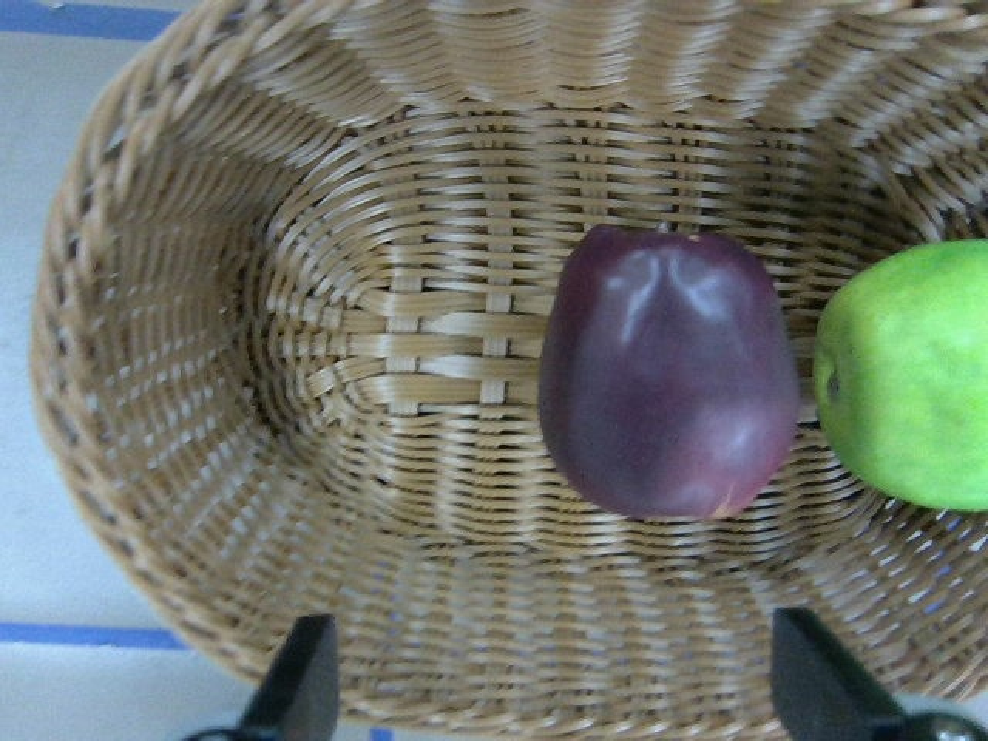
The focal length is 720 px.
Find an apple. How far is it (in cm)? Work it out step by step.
Pixel: (900, 355)
Endpoints: (900, 252), (900, 497)
Size in the image = 497 - 252 = 245 px
Real size: about 7.2 cm
Distance from the camera = focal length * real size / size in the image = 720 * 7.2 / 245 = 21.2 cm
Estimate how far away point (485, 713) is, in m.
0.238
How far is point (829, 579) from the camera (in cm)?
27.3
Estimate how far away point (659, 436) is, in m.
0.191
